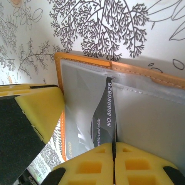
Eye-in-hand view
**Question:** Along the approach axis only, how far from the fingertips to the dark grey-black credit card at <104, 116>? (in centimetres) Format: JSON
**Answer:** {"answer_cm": 0.8}

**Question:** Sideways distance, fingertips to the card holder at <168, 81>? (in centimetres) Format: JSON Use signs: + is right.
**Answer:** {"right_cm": 2.3}

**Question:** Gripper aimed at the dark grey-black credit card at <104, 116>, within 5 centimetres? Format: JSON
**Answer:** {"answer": true}

